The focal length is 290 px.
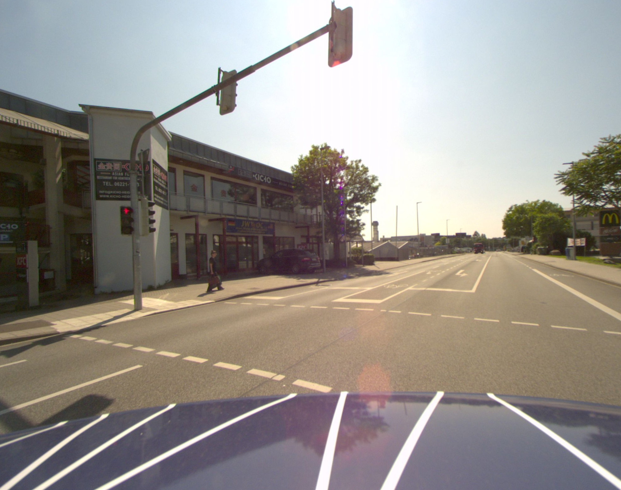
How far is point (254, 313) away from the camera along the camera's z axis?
852 cm

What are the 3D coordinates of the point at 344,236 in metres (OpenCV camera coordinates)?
(3.09, -0.69, 24.27)

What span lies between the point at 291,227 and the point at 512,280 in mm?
19061

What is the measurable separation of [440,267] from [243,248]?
15446mm

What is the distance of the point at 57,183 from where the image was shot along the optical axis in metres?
14.0

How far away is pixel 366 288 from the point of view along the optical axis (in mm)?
11717

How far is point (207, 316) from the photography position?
8.48 m

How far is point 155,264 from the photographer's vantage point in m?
13.7

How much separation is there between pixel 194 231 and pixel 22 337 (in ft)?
41.6

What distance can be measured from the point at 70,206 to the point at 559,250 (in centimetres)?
5182

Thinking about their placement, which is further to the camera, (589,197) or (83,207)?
(589,197)

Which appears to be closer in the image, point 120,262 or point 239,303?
point 239,303

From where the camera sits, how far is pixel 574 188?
17.2 metres

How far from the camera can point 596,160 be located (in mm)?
15715

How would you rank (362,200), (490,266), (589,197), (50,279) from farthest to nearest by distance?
(362,200) → (490,266) → (589,197) → (50,279)

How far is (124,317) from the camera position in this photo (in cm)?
884

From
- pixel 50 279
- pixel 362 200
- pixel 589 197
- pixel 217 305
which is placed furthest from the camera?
pixel 362 200

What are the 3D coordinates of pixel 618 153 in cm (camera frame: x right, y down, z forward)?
(1839, -550, 1497)

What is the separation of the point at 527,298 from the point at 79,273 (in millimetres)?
21047

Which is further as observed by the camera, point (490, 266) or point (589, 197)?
point (490, 266)

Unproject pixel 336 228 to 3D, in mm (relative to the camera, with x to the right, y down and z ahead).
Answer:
(2437, -1442, 24448)

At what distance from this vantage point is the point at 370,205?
1175 inches

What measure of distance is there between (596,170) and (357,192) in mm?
16081
